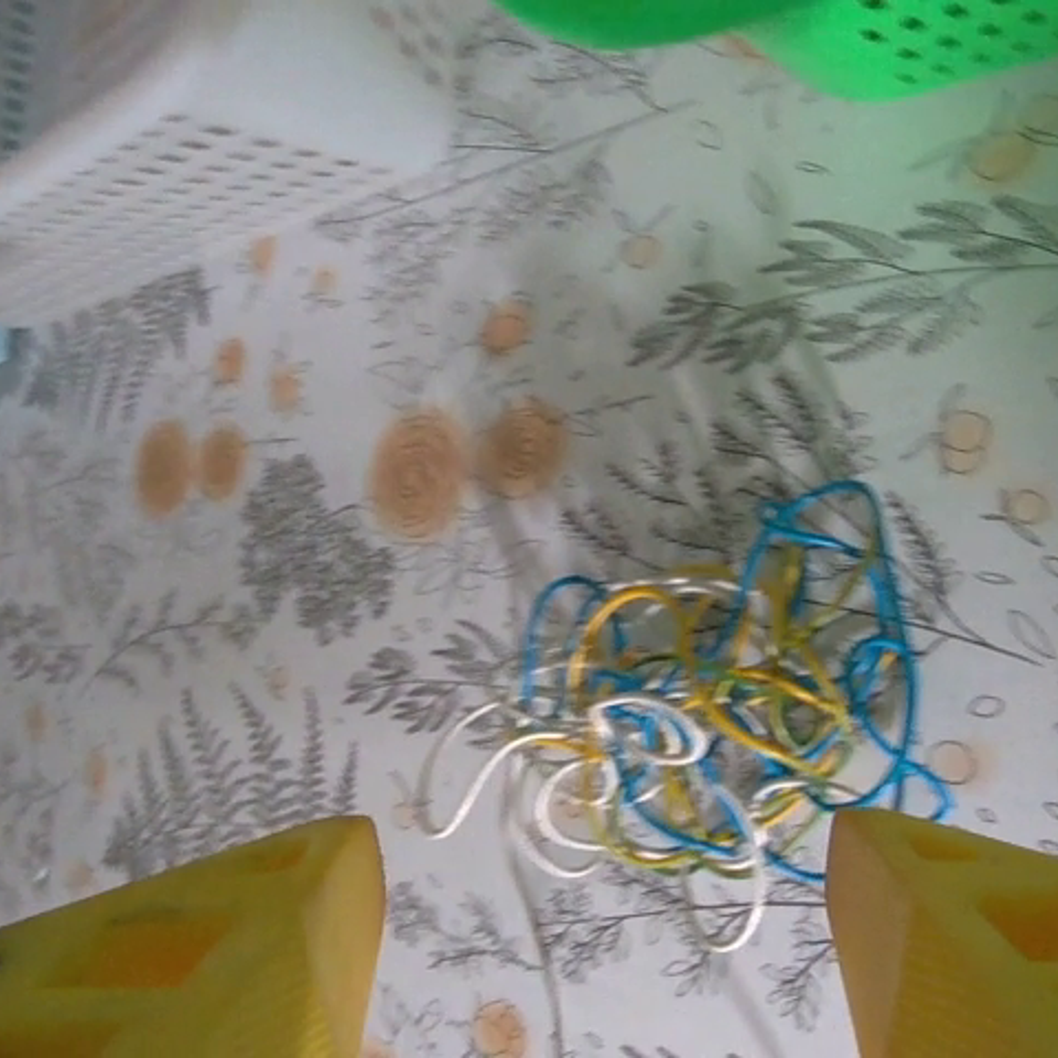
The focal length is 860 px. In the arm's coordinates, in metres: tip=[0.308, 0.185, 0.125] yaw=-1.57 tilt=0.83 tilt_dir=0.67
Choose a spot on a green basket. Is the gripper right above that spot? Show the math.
Green basket: at (860, 49)
Spot straight below the gripper: (889, 766)
Offset right in the image ≈ 0.017 m, after correcting for the viewing angle (in raw pixels, the point is left of the landing spot)
Offset up in the image ≈ 0.135 m
Image right, in the arm's axes = (cos(yaw), sin(yaw)) = (cos(-1.57), sin(-1.57)) = (0.001, -1.000)
Image up, in the arm's axes = (-sin(yaw), cos(yaw)) = (1.000, 0.001)
Move = offset right · image right + offset up · image up = 0.017 · (0.001, -1.000) + 0.135 · (1.000, 0.001) = (0.135, -0.017) m
Target = tip + move = (0.308, 0.185) + (0.135, -0.017) = (0.443, 0.168) m
Length of the move = √(0.135² + (-0.017)²) = 0.136 m
Lined up (within 0.02 m)? 0.136 ≥ 0.02, so no
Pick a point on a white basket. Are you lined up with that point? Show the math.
White basket: at (82, 144)
Spot straight below the gripper: (889, 766)
Offset right in the image ≈ -0.138 m
Offset up in the image ≈ 0.139 m
Image right, in the arm's axes = (cos(yaw), sin(yaw)) = (cos(-1.57), sin(-1.57)) = (0.001, -1.000)
Image up, in the arm's axes = (-sin(yaw), cos(yaw)) = (1.000, 0.001)
Move = offset right · image right + offset up · image up = -0.138 · (0.001, -1.000) + 0.139 · (1.000, 0.001) = (0.139, 0.138) m
Target = tip + move = (0.308, 0.185) + (0.139, 0.138) = (0.447, 0.323) m
Length of the move = √(0.139² + 0.138²) = 0.196 m
Lined up (within 0.02 m)? 0.196 ≥ 0.02, so no
